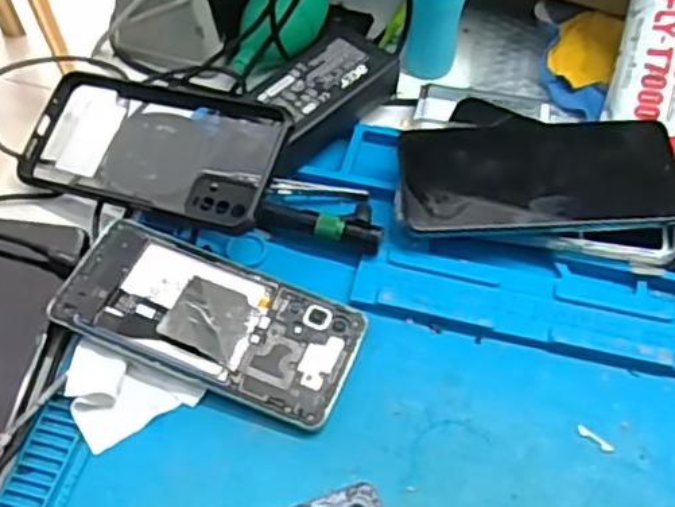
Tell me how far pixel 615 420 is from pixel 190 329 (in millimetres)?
222

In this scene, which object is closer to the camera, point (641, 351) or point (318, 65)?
point (641, 351)

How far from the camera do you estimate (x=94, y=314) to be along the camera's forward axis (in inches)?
16.25

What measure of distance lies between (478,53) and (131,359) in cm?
33.1

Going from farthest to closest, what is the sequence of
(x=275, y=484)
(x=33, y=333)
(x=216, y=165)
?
1. (x=216, y=165)
2. (x=33, y=333)
3. (x=275, y=484)

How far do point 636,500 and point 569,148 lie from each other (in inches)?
8.04

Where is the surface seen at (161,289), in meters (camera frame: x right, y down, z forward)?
(-0.096, 0.019, 0.425)

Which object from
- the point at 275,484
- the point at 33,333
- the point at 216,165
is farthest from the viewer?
the point at 216,165

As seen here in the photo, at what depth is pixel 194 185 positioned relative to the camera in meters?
0.457

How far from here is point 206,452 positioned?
38.9 cm

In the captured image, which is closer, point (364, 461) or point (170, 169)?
point (364, 461)

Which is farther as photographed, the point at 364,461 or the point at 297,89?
the point at 297,89

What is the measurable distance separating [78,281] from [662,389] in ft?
1.034

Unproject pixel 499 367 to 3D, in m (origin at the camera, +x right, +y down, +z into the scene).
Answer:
(0.086, 0.061, 0.418)

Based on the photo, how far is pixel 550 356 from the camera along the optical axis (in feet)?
1.385

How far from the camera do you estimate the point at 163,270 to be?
0.431 metres

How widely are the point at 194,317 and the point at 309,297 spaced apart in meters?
0.063

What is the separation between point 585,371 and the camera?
1.367 feet

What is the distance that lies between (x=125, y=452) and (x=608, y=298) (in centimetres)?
27.2

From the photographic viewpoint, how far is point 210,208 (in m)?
0.450

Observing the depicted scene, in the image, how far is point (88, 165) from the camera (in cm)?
48.3

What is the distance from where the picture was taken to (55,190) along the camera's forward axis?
0.489 m

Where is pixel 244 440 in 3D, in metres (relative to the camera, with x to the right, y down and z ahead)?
(-0.047, 0.093, 0.391)
